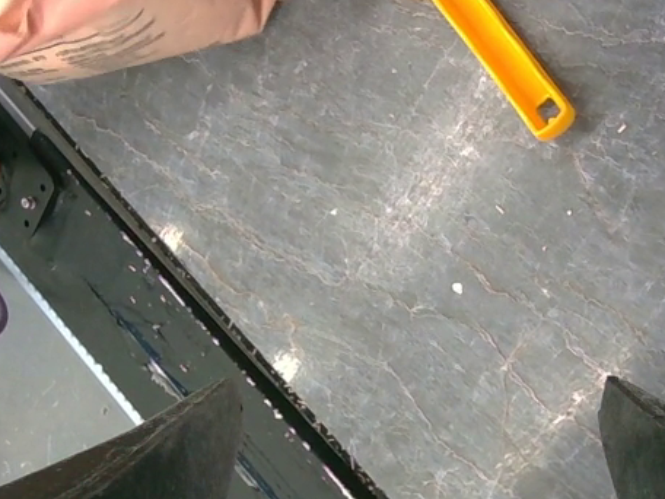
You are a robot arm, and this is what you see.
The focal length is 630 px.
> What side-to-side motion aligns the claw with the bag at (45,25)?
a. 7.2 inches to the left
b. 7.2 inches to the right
a. 7.2 inches to the left
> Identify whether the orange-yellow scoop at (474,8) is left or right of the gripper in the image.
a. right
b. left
a. right
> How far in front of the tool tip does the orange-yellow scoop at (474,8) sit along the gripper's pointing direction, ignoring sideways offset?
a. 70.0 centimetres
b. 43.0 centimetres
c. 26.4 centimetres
c. 26.4 centimetres
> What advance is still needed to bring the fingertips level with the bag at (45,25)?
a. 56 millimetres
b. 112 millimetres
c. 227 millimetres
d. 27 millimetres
c. 227 millimetres
